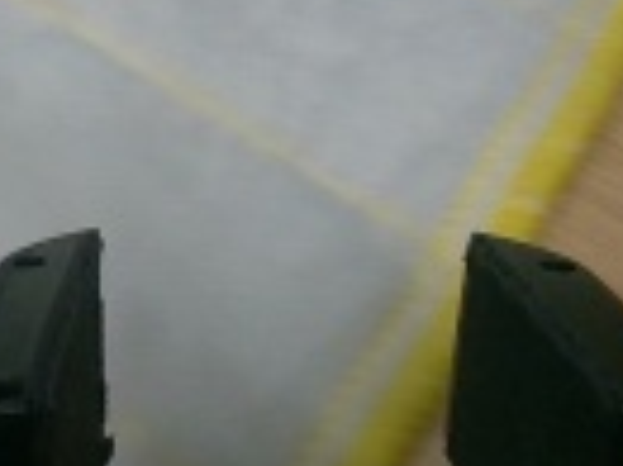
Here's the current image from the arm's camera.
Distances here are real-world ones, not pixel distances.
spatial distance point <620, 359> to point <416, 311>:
7 cm
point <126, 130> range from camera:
16 cm
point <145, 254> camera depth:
14 cm
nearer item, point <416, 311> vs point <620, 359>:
point <620, 359>
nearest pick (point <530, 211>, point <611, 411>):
point <611, 411>
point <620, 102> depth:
17 cm
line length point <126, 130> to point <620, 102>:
8 cm
